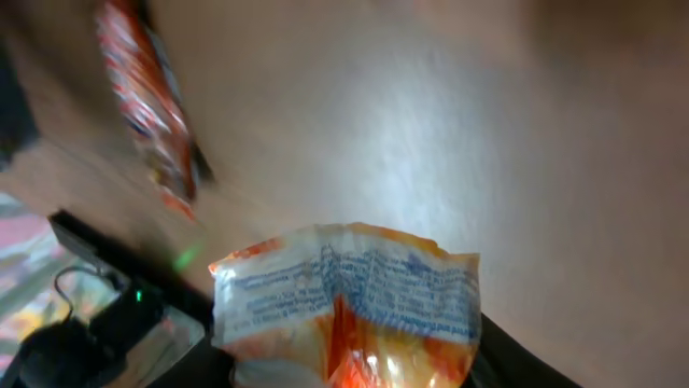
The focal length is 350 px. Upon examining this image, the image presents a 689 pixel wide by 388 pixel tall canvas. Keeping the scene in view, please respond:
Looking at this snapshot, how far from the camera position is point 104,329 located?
16.44 inches

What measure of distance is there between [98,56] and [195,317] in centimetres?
31.3

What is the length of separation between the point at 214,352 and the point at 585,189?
191mm

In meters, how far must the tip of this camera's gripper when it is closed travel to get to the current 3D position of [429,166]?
0.139

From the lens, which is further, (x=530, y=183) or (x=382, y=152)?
(x=382, y=152)

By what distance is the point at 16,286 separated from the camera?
947 mm

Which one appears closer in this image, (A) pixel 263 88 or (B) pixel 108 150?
(A) pixel 263 88

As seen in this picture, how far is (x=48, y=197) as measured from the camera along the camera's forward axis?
508mm

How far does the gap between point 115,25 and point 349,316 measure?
275 millimetres

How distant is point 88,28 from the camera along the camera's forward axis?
0.286m

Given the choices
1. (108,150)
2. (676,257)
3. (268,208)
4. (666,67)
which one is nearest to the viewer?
(666,67)

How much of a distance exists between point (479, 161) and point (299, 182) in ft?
0.430

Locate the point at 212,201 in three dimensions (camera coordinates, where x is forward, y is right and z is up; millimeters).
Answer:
(330, -122, -8)

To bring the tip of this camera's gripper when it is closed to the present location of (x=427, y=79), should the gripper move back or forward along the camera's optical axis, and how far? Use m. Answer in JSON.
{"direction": "forward", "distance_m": 0.092}

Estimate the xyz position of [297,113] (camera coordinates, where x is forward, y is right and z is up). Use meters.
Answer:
(0.236, -0.029, 0.053)

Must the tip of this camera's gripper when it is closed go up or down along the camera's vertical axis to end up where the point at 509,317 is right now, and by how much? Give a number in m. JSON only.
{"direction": "down", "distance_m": 0.052}

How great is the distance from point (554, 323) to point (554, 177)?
4.26 inches

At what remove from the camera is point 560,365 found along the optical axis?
0.243 meters

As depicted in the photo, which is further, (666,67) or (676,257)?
(676,257)

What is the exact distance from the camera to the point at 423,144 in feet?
0.678

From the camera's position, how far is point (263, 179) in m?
0.284

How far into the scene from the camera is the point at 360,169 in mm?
236

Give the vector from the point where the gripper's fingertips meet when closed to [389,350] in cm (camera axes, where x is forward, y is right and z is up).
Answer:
(-3.0, 0.9, 0.5)

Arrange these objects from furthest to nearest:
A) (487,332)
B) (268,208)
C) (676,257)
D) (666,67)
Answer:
(268,208)
(676,257)
(666,67)
(487,332)

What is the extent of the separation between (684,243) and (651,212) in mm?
22

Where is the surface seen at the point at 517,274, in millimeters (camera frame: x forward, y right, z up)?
(222, 112, -52)

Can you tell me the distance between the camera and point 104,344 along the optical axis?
1.333 feet
